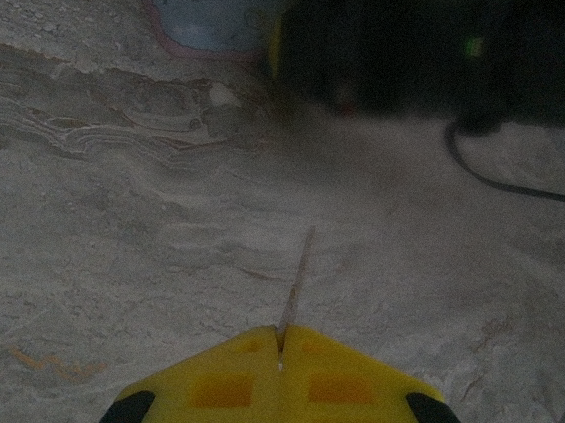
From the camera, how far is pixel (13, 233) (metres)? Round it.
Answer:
0.15 m
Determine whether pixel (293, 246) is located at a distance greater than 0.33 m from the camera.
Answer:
no
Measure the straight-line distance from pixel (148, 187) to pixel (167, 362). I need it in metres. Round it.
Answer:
0.08 m
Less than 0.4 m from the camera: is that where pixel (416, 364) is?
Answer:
yes
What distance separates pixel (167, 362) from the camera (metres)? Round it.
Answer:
0.16 m
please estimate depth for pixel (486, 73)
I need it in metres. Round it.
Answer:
0.15 m
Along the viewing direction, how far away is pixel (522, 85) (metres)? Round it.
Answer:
0.14 m
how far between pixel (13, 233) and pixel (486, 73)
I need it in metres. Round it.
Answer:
0.19 m
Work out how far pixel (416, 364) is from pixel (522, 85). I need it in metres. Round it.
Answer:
0.18 m
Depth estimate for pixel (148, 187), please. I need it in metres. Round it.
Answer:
0.19 m
